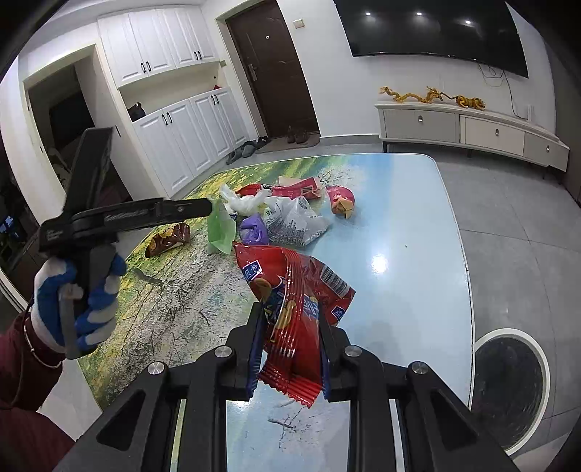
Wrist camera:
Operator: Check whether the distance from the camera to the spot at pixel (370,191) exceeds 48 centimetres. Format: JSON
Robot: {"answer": false}
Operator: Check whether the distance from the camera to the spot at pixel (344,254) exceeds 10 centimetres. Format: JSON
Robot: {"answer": true}
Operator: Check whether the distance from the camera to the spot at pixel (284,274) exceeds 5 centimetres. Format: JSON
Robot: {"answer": true}
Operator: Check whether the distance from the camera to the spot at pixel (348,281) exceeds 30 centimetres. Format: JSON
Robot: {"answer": false}
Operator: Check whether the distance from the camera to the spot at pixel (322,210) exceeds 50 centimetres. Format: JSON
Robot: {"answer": false}
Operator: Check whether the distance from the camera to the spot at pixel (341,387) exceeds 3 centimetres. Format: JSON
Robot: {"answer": true}
